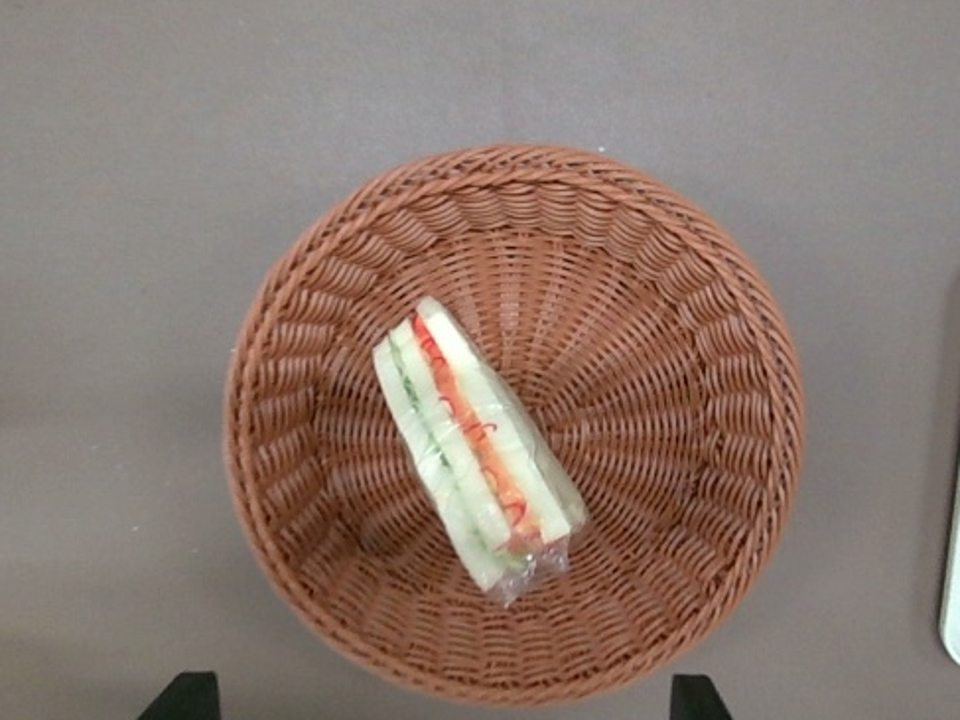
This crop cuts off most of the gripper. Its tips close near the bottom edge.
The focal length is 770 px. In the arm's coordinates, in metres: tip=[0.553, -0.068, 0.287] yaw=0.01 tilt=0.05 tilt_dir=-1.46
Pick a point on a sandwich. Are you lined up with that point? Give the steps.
Sandwich: at (472, 452)
Spot straight below the gripper: (475, 471)
Offset right in the image ~ -0.002 m
Offset up in the image ~ 0.007 m
Image right, in the arm's axes = (cos(yaw), sin(yaw)) = (cos(0.01), sin(0.01)) = (1.000, 0.010)
Image up, in the arm's axes = (-sin(yaw), cos(yaw)) = (-0.010, 1.000)
Move = offset right * image right + offset up * image up = -0.002 * (1.000, 0.010) + 0.007 * (-0.010, 1.000) = (-0.002, 0.007) m
Target = tip + move = (0.553, -0.068) + (-0.002, 0.007) = (0.551, -0.061) m
Distance to move = sqrt((-0.002)**2 + 0.007**2) = 0.007 m
Lined up (within 0.02 m)? 0.007 < 0.02, so yes
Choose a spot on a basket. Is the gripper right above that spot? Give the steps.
Basket: at (683, 330)
Spot straight below the gripper: (475, 471)
Offset right in the image ~ 0.112 m
Offset up in the image ~ 0.054 m
Image right, in the arm's axes = (cos(yaw), sin(yaw)) = (cos(0.01), sin(0.01)) = (1.000, 0.010)
Image up, in the arm's axes = (-sin(yaw), cos(yaw)) = (-0.010, 1.000)
Move = offset right * image right + offset up * image up = 0.112 * (1.000, 0.010) + 0.054 * (-0.010, 1.000) = (0.111, 0.055) m
Target = tip + move = (0.553, -0.068) + (0.111, 0.055) = (0.664, -0.013) m
Distance to move = sqrt(0.111**2 + 0.055**2) = 0.124 m
Lined up (within 0.02 m)? 0.124 >= 0.02, so no
